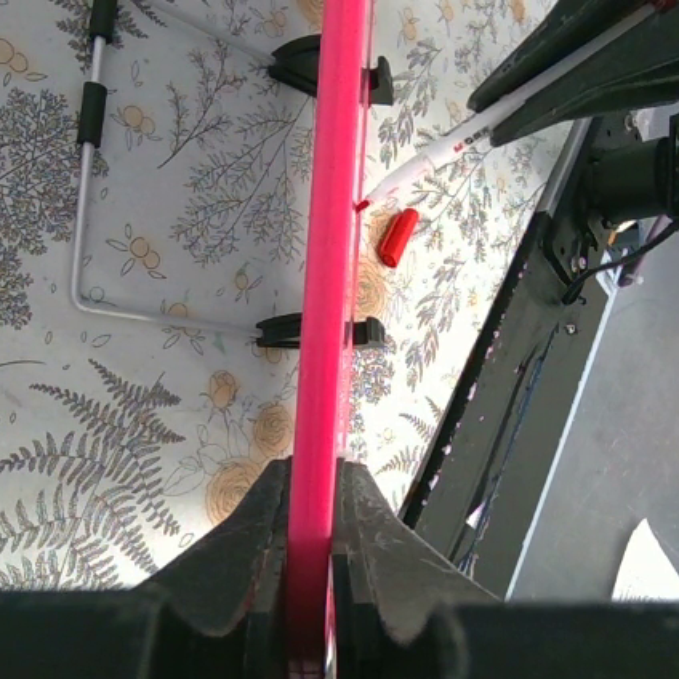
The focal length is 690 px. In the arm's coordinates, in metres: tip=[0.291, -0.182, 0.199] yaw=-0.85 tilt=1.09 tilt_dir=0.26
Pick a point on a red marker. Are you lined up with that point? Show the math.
Red marker: pixel (404, 223)
Spot straight below the gripper: (35, 450)
Offset right in the image ~ 0.220 m
Offset up in the image ~ 0.138 m
Image right, in the arm's axes = (cos(yaw), sin(yaw)) = (cos(-0.85), sin(-0.85)) = (0.660, -0.751)
Image up, in the arm's axes = (-sin(yaw), cos(yaw)) = (0.751, 0.660)
Move = offset right * image right + offset up * image up = 0.220 * (0.660, -0.751) + 0.138 * (0.751, 0.660) = (0.249, -0.074) m
New position = tip + move = (0.291, -0.182) + (0.249, -0.074) = (0.540, -0.256) m
Distance to move = sqrt(0.249**2 + (-0.074)**2) = 0.260 m
Lined up (within 0.02 m)? 0.260 >= 0.02, so no
